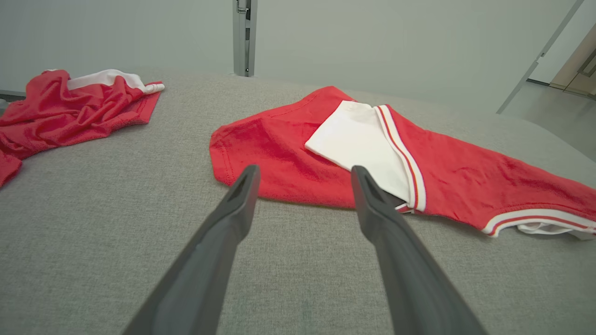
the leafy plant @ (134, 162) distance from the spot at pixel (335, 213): Not visible.
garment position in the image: (465, 172)
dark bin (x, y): Dark bin not visible.
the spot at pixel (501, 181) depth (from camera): 249 millimeters.
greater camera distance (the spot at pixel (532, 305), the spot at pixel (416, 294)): The spot at pixel (532, 305).
